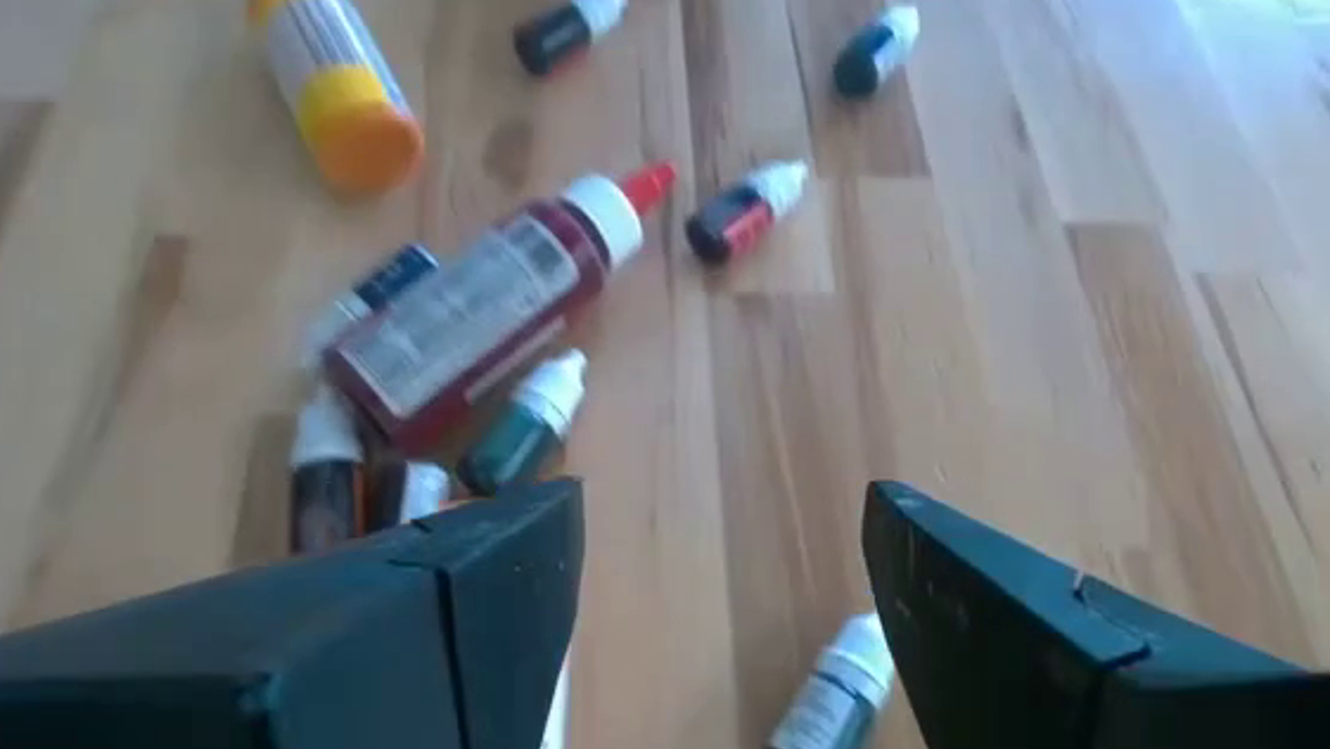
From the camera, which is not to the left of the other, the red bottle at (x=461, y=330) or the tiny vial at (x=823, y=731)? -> the tiny vial
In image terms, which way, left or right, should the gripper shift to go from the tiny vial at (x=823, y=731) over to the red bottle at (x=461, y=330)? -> left
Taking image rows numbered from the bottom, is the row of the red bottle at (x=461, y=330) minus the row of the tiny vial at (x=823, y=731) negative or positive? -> positive
